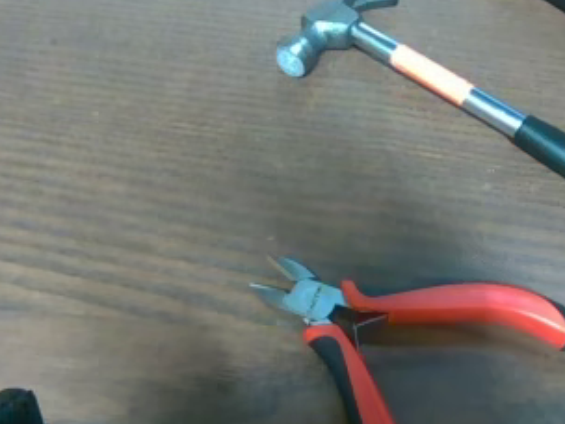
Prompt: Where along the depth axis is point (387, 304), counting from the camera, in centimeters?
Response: 19.0

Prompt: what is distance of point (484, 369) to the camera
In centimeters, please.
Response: 18.9

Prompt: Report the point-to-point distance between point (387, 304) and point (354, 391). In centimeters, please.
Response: 3.0

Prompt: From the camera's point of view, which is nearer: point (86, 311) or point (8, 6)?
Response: point (86, 311)

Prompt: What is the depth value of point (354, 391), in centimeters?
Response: 17.6

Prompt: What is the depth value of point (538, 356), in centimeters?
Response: 18.9

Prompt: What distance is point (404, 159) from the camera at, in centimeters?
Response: 23.1

